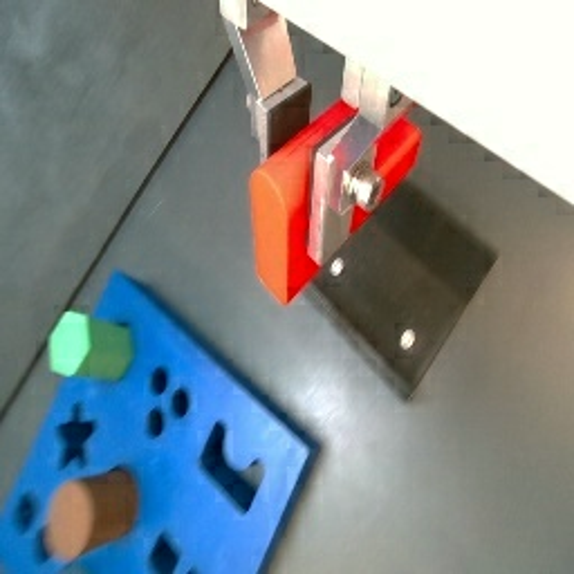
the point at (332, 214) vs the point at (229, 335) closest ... point at (332, 214)
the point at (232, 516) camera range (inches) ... 10.4
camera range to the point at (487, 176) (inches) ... 11.7
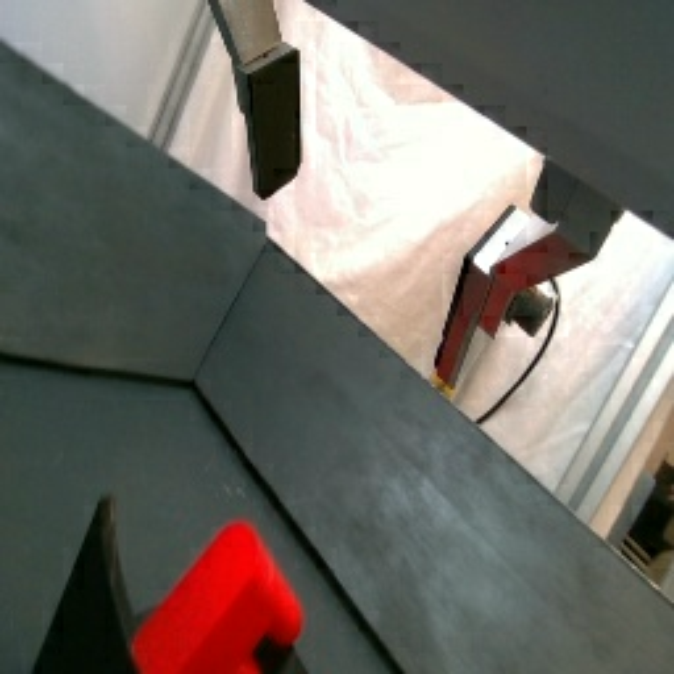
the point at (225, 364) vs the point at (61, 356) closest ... point at (61, 356)
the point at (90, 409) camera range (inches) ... 13.8
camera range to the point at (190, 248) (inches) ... 19.7
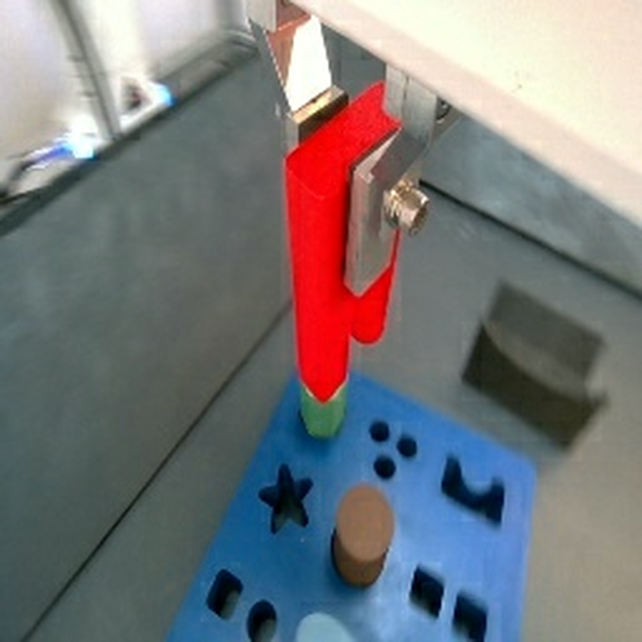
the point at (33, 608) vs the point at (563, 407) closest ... point at (33, 608)
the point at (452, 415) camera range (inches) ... 16.7
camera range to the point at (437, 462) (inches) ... 13.6
